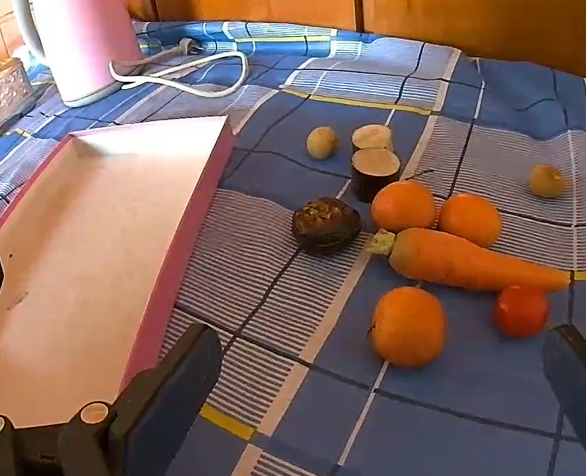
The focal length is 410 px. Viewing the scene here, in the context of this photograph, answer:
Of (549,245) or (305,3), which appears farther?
(305,3)

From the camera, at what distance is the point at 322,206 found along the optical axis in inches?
10.36

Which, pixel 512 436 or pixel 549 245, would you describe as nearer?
pixel 512 436

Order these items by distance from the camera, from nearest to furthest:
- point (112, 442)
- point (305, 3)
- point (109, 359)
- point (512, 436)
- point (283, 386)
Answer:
point (112, 442) < point (512, 436) < point (283, 386) < point (109, 359) < point (305, 3)

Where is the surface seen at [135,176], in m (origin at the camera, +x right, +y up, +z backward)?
(-0.145, 0.052, -0.352)

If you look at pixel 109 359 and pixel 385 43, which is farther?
pixel 385 43

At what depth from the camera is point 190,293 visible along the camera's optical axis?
0.251 meters

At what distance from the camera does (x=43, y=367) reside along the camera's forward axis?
8.73 inches

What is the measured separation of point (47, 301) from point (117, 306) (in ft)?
0.220

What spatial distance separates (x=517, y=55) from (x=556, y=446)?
1.456 feet

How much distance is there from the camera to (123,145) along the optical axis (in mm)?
379

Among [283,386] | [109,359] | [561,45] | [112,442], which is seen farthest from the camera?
[561,45]

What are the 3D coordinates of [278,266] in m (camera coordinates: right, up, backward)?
(-0.009, -0.018, -0.259)

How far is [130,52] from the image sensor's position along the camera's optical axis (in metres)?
0.531

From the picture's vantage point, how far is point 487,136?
0.324 meters

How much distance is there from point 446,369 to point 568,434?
7.2 centimetres

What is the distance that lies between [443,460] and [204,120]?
0.314 m

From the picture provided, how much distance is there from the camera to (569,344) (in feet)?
0.273

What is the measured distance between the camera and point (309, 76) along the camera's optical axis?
17.22 inches

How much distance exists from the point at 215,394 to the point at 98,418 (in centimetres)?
13.0

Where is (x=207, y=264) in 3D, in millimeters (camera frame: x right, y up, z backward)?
(-57, -18, -269)

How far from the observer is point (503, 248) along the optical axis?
0.787ft

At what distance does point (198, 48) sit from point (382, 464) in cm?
63.7
